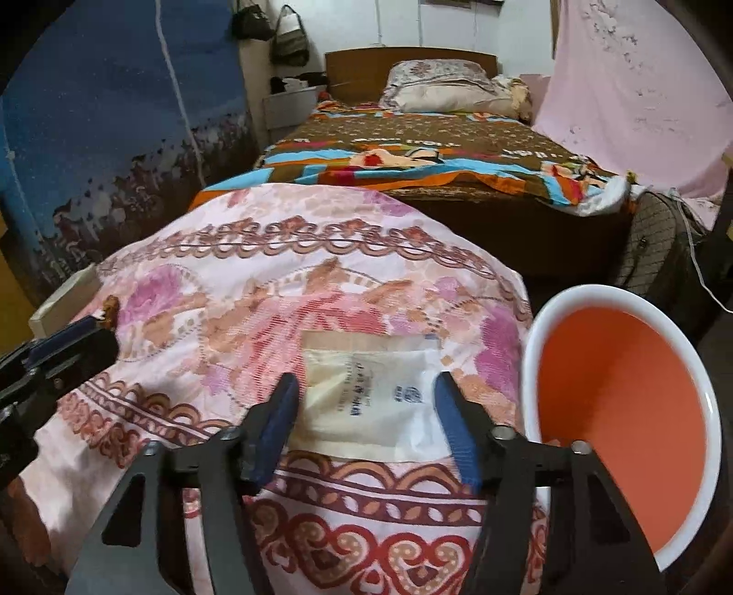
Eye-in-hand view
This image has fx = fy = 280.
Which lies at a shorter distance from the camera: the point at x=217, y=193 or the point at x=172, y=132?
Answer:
the point at x=217, y=193
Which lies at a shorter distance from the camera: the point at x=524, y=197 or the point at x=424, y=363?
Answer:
the point at x=424, y=363
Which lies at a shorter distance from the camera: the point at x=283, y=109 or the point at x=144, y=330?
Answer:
the point at x=144, y=330
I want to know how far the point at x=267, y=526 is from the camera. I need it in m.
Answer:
0.074 m
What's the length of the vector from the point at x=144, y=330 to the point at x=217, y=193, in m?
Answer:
0.479 m
